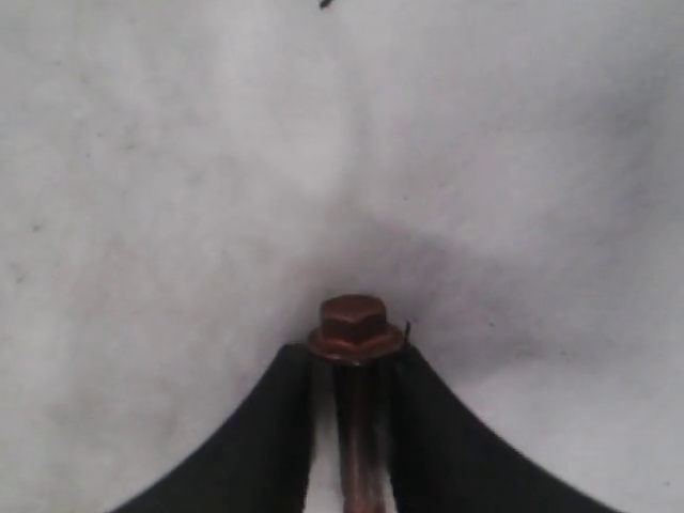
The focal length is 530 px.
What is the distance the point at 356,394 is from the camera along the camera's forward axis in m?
0.11

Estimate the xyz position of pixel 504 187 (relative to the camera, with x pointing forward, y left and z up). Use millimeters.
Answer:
(127, -39, 11)

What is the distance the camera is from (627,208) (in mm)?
131

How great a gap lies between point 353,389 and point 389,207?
42mm

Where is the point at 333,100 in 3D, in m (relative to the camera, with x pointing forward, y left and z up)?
(0.121, 0.002, 0.031)

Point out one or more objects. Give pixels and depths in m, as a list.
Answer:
- white bench (161,160): 0.119 m
- bare bolt (353,332): 0.112 m

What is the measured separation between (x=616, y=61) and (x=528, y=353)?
7.3 cm

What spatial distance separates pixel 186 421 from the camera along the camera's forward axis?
126mm

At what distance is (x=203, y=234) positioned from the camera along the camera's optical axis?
12.2cm

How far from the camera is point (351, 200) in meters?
0.12

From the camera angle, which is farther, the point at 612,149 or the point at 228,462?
the point at 612,149

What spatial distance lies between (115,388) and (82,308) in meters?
0.02

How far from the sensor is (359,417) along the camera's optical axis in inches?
4.42

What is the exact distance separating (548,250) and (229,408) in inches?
3.40

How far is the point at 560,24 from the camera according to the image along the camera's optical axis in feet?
0.41

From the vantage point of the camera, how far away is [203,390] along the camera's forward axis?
0.12 meters

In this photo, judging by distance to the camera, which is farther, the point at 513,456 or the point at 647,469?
the point at 647,469

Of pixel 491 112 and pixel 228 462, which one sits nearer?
pixel 228 462
